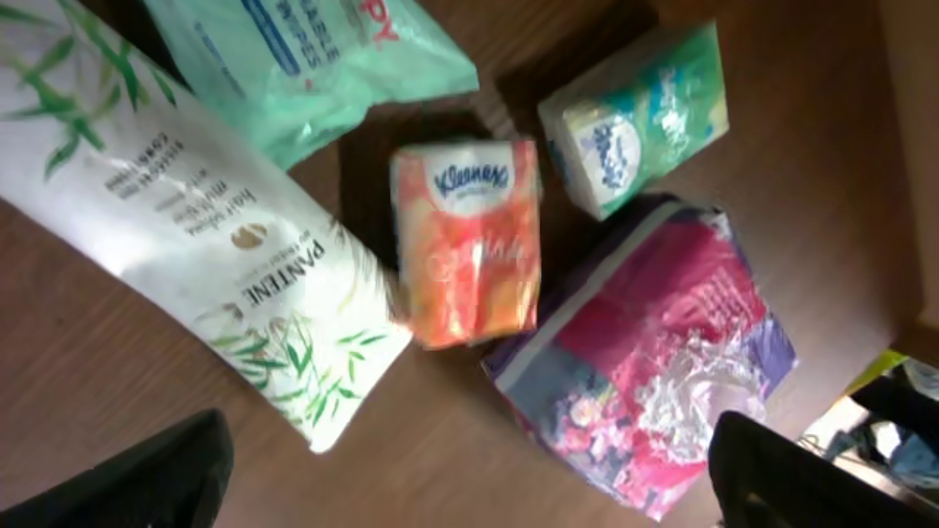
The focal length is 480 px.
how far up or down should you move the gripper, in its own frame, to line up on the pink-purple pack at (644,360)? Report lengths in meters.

down 0.047 m

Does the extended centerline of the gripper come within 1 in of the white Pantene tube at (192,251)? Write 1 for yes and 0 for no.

0

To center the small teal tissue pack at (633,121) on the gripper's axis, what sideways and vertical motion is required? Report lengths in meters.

right 0.063 m, then up 0.045 m

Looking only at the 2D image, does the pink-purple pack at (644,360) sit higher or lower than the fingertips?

higher

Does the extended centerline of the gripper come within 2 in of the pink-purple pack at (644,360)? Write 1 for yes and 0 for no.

0

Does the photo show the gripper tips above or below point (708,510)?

above

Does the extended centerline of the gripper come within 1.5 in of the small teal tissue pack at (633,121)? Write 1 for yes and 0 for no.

0

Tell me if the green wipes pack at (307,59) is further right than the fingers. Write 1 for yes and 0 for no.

0

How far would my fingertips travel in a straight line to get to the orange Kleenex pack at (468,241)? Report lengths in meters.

~0.092 m

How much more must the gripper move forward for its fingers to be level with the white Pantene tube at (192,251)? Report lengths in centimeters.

~5.9 cm

